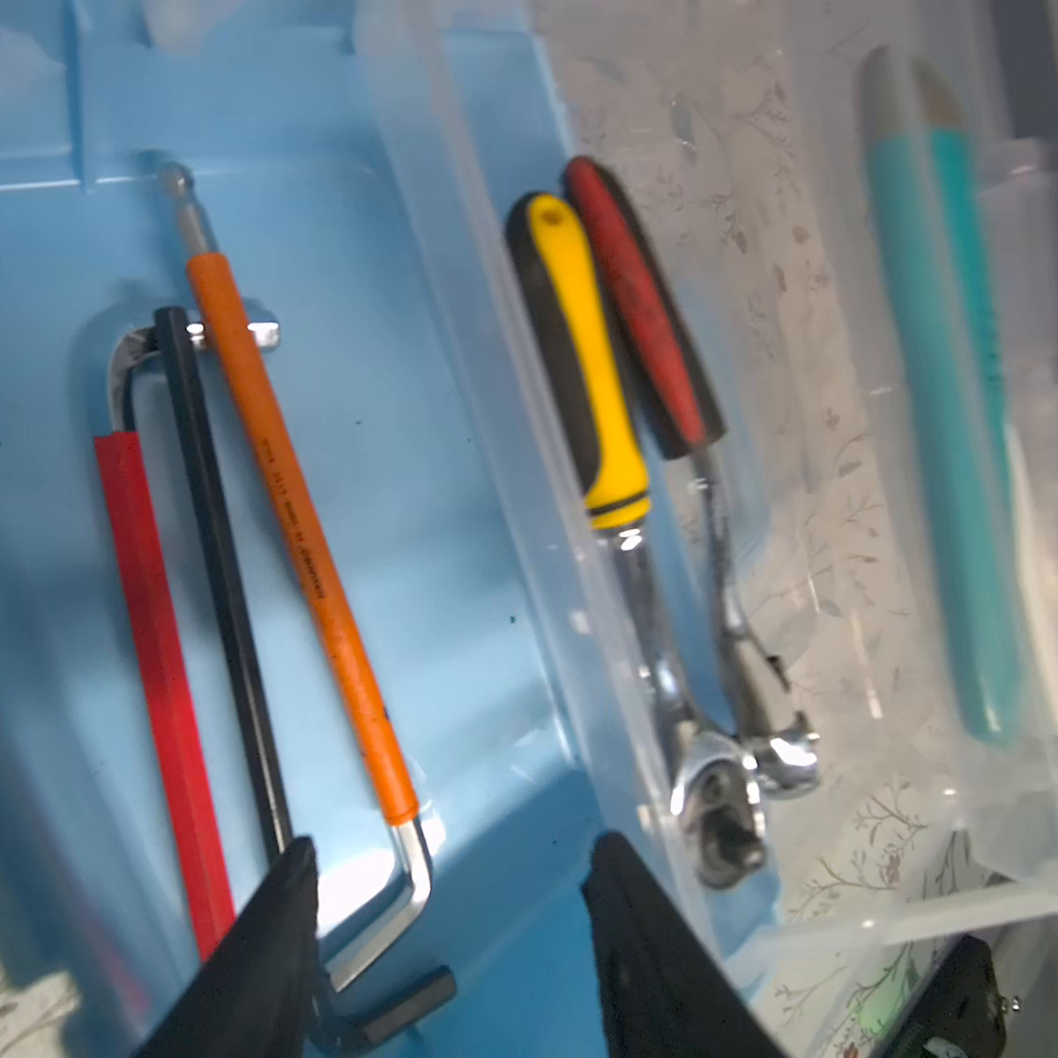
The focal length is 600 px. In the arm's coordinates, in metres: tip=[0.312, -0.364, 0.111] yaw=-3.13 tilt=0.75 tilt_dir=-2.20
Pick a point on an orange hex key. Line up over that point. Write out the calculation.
Orange hex key: at (304, 549)
Spot straight below the gripper: (293, 750)
Offset right in the image ≈ -0.001 m
Offset up in the image ≈ 0.054 m
Image right, in the arm's axes = (cos(yaw), sin(yaw)) = (cos(-3.13), sin(-3.13)) = (-1.000, -0.012)
Image up, in the arm's axes = (-sin(yaw), cos(yaw)) = (0.012, -1.000)
Move = offset right × image right + offset up × image up = -0.001 × (-1.000, -0.012) + 0.054 × (0.012, -1.000) = (0.002, -0.054) m
Goal = tip + move = (0.312, -0.364) + (0.002, -0.054) = (0.314, -0.418) m
Distance to move = √(0.002² + (-0.054)²) = 0.054 m
Lined up already (within 0.02 m)? 0.054 ≥ 0.02, so no
